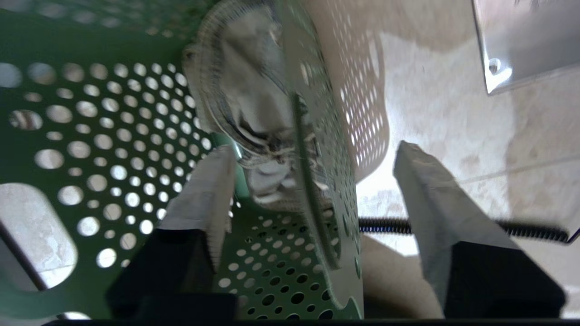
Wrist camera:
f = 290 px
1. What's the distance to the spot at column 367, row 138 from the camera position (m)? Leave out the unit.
0.490
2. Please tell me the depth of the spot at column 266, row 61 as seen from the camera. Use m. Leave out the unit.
0.423
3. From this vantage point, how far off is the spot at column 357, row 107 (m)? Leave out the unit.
0.481
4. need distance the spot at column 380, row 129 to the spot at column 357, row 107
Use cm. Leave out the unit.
5.4
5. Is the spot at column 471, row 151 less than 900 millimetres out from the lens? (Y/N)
Y.
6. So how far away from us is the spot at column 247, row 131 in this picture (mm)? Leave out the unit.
465
